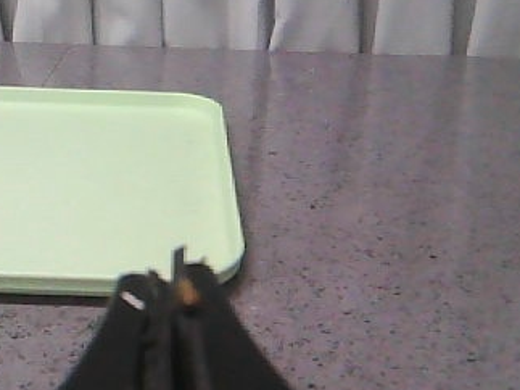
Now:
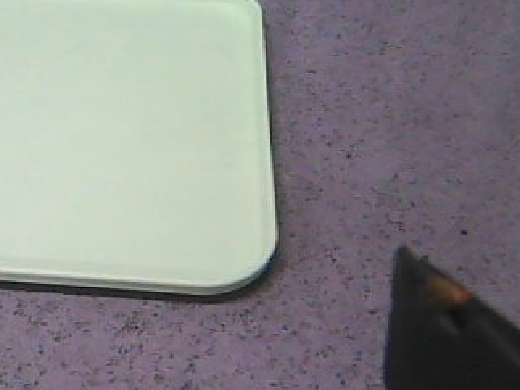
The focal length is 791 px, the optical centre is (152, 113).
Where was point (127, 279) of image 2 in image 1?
[91, 278]
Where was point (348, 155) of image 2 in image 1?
[312, 206]
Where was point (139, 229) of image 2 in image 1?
[104, 255]
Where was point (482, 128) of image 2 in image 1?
[441, 188]
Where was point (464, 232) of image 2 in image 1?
[433, 257]
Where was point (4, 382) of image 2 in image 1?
out of view
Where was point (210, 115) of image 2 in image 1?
[175, 179]
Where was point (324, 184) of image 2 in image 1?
[290, 225]
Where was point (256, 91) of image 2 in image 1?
[220, 162]
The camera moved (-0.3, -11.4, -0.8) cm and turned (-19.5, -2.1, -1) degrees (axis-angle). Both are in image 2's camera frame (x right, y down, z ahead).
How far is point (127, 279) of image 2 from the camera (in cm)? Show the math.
In image 1: (91, 278)
Lens distortion: small
Corrected for the turn = (91, 278) rotated by (19.5, 2.1, 1) degrees = (120, 5)
Parallax in y = 5 − 279 = -274 px
Pixels from centre = 5 − 113 = -108 px
Depth = (focal length × move down − pixels from centre × move ahead) / parallax = (791 × (-11.4) − (-108) × (-0.8)) / (-274) = (-9017.4 − 86.4) / (-274) = -9103.8 / (-274) = 33.2 cm
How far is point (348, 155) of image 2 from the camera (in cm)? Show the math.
In image 1: (312, 206)
Lens distortion: small
Corrected for the turn = (312, 206) rotated by (19.5, 2.1, 1) degrees = (347, -64)
Parallax in y = -64 − 155 = -219 px
Pixels from centre = -64 − 113 = -177 px
Depth = (focal length × move down − pixels from centre × move ahead) / parallax = (791 × (-11.4) − (-177) × (-0.8)) / (-219) = (-9017.4 − 141.6) / (-219) = -9159 / (-219) = 41.8 cm
